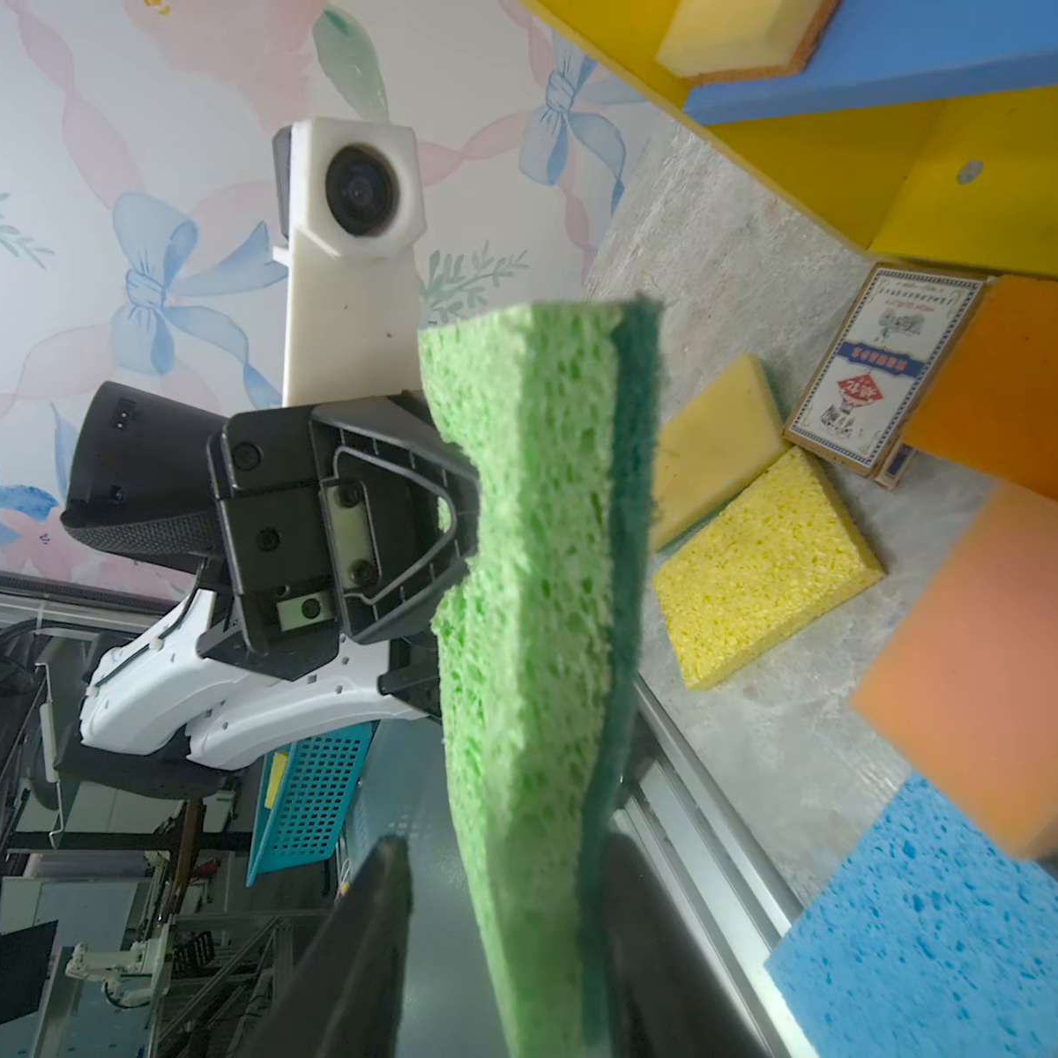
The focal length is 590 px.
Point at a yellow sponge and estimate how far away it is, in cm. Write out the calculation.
Location: (778, 560)
Edge pixels: (666, 622), (844, 509)
Span in pixels = √((844 - 666)² + (622 - 509)²) = 211 px
Physical span ≈ 12.0 cm
Depth = focal length × physical span / span in pixels = 590 × 12.0 / 211 = 33.6 cm
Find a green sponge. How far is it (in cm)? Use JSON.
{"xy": [537, 376], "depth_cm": 7.3}
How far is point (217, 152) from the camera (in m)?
0.487
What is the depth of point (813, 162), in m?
0.275
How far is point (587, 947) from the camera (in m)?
0.084
